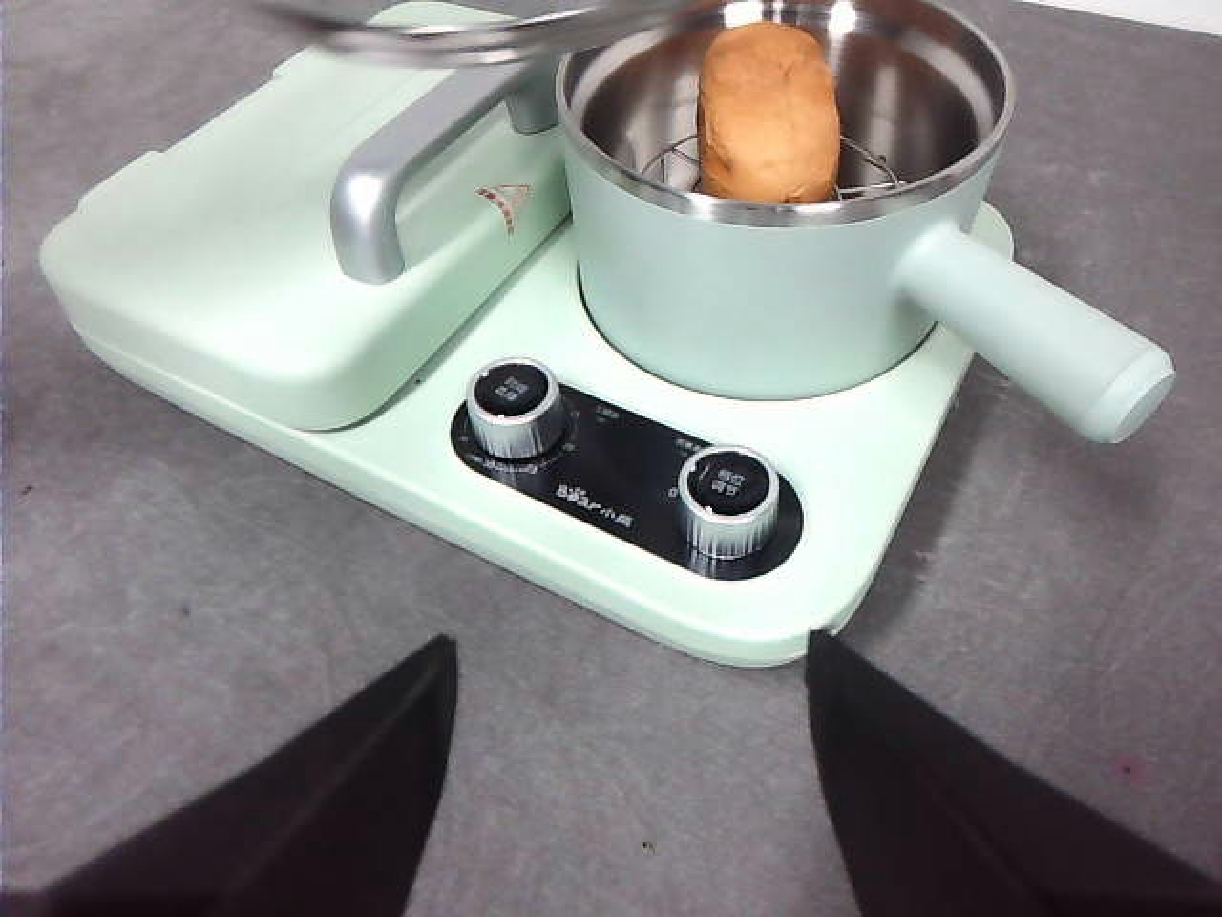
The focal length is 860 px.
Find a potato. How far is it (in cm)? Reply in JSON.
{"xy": [768, 109], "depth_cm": 30.4}
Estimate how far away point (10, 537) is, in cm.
36.8
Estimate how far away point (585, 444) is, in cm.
31.3
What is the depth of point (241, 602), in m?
0.343
